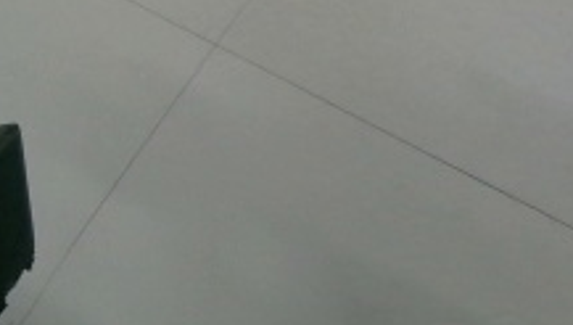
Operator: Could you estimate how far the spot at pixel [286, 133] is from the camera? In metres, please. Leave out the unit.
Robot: 0.177
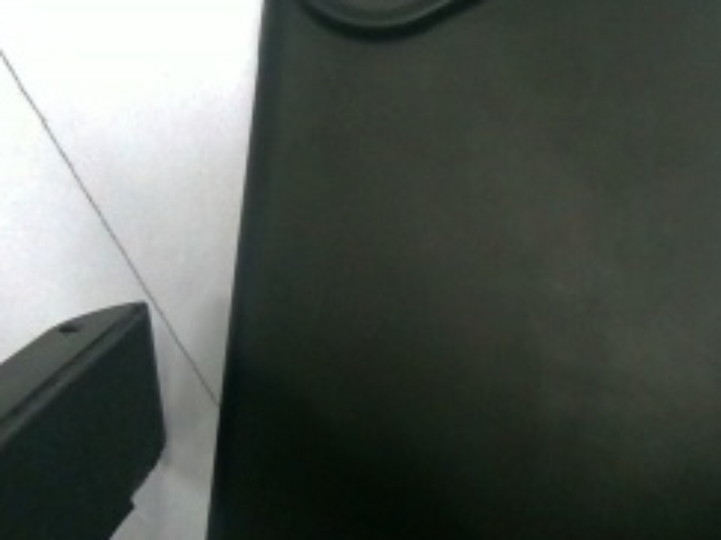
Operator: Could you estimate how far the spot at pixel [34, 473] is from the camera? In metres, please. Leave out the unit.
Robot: 0.063
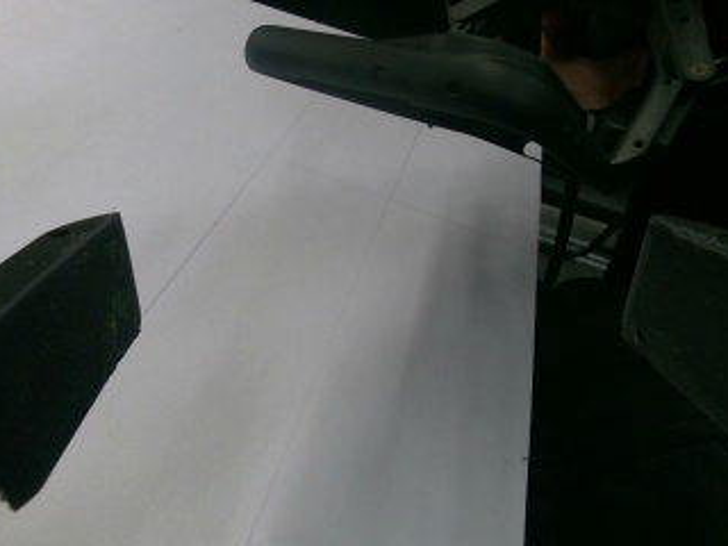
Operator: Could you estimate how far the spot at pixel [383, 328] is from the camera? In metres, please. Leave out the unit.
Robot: 0.273
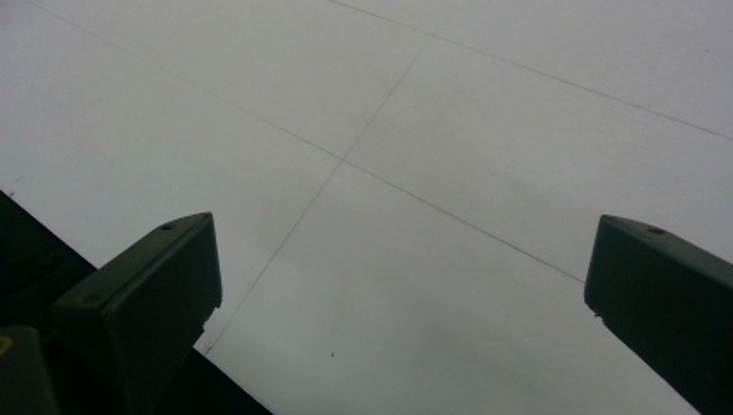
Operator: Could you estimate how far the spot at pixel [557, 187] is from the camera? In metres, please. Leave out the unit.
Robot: 0.170
